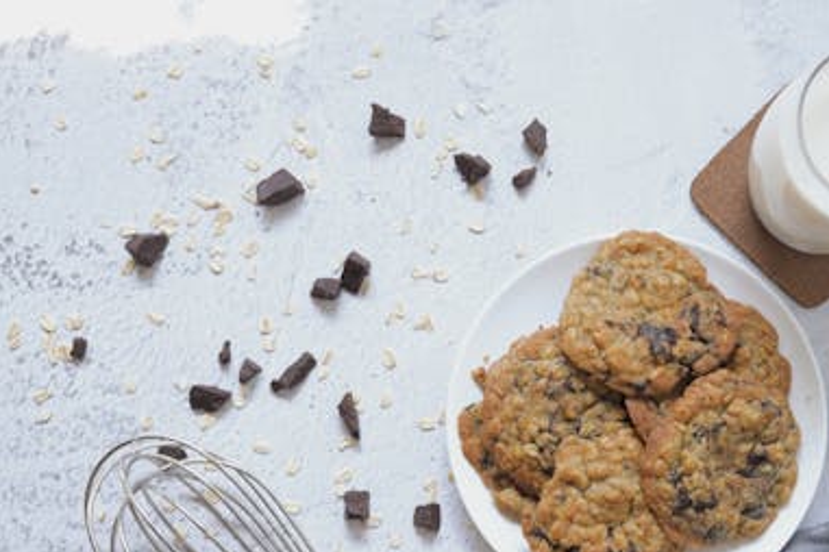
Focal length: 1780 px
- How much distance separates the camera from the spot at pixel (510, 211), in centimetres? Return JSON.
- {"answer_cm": 97.7}
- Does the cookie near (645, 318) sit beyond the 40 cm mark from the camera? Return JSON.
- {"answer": true}
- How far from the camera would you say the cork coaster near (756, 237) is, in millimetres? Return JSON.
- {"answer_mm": 961}
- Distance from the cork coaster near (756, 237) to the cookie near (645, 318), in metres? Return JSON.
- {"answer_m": 0.089}
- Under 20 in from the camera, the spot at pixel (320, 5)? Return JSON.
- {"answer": false}
